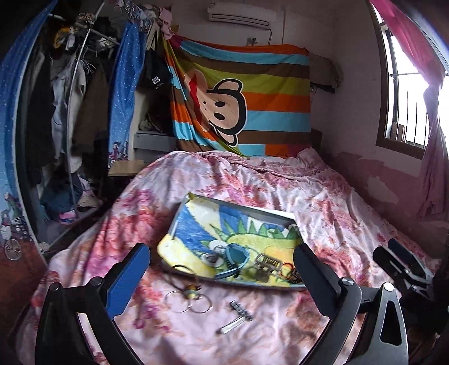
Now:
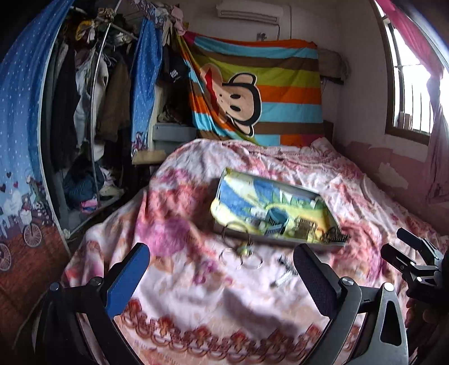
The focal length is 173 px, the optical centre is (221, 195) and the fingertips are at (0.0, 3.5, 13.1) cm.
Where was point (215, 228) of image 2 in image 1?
[164, 268]
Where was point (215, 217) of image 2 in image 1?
[163, 256]
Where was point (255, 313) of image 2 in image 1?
[188, 364]
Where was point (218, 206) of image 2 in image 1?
[170, 243]
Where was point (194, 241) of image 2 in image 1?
[140, 281]
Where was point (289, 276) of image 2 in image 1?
[240, 322]
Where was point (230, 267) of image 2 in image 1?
[175, 311]
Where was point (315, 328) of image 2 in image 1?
out of view
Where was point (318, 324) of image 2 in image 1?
out of view
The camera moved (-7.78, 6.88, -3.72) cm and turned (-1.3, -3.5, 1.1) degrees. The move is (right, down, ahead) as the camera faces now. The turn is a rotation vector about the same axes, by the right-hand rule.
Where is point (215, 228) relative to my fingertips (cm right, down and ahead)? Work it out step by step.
In image 1: (164, 268)
Lens distortion: too large to triangulate
Depth ~ 35.2 cm
Right of the camera = (x - centre x) * depth / focal length = (215 - 221) * 35.2 / 173 = -1.2 cm
Down from the camera = (y - centre y) * depth / focal length = (228 - 195) * 35.2 / 173 = 6.7 cm
Offset = (right, down, depth) - fingertips = (-1.2, 6.7, 35.2) - (0.0, 3.5, 13.1) = (-1.2, 3.2, 22.1) cm
If I closed now, would that point be between the fingertips? no
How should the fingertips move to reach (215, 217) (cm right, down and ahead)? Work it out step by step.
In image 1: (163, 256)
Lens distortion: too large to triangulate
Depth ~ 35.3 cm
Right of the camera = (x - centre x) * depth / focal length = (215 - 221) * 35.3 / 173 = -1.2 cm
Down from the camera = (y - centre y) * depth / focal length = (217 - 195) * 35.3 / 173 = 4.5 cm
Offset = (right, down, depth) - fingertips = (-1.2, 4.5, 35.3) - (0.0, 3.5, 13.1) = (-1.2, 1.0, 22.2) cm
If I closed now, would that point be between the fingertips? no
